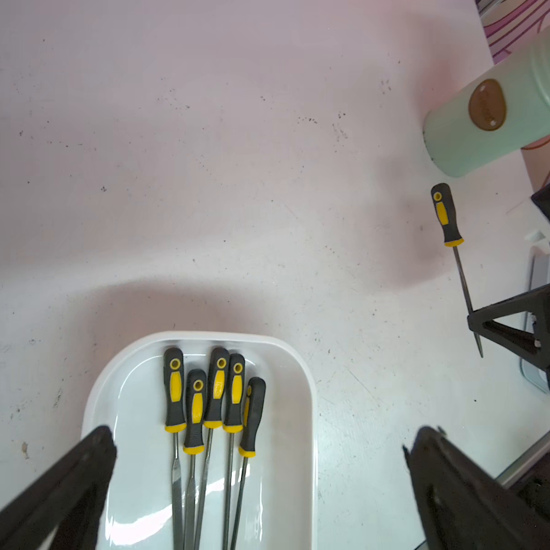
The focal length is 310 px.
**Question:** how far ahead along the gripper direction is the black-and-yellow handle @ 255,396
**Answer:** 0.132 metres.

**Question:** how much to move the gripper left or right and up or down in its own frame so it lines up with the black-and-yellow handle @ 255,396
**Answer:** Left: 0.005 metres / down: 0.126 metres.

